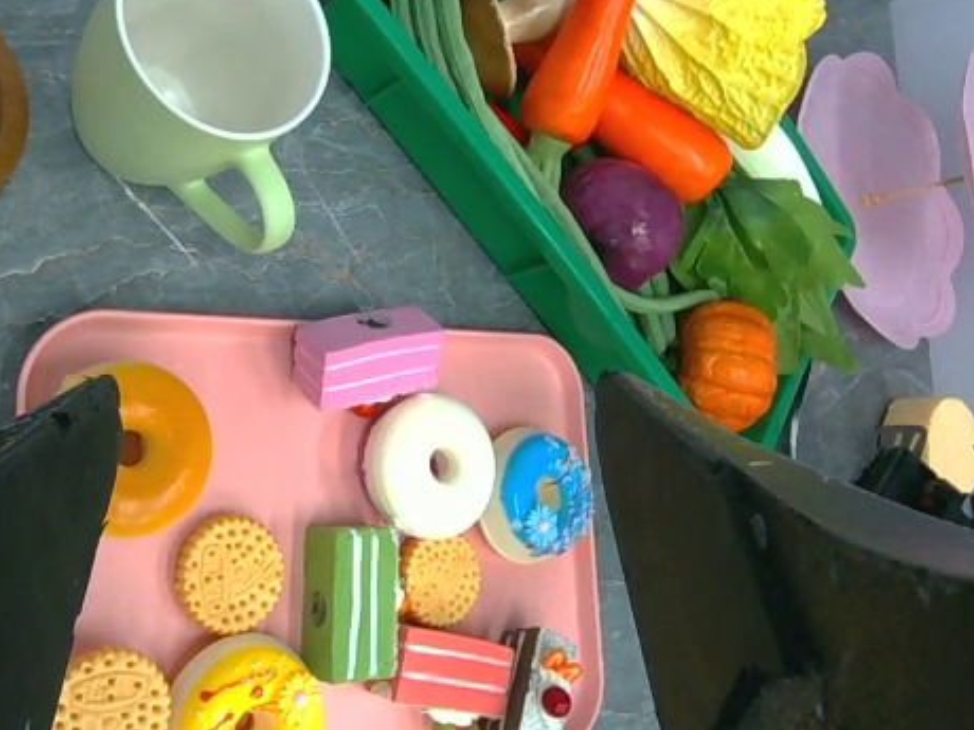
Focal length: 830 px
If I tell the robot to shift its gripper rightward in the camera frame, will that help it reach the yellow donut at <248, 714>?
no
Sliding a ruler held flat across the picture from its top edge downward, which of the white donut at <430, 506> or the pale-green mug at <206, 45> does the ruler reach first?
the pale-green mug
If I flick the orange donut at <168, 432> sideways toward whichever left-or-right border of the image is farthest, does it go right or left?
right
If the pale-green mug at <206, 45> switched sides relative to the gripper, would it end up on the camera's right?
yes
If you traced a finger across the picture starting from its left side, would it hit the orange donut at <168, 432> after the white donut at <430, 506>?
no
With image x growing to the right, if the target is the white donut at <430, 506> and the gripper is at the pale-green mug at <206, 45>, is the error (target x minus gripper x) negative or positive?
positive
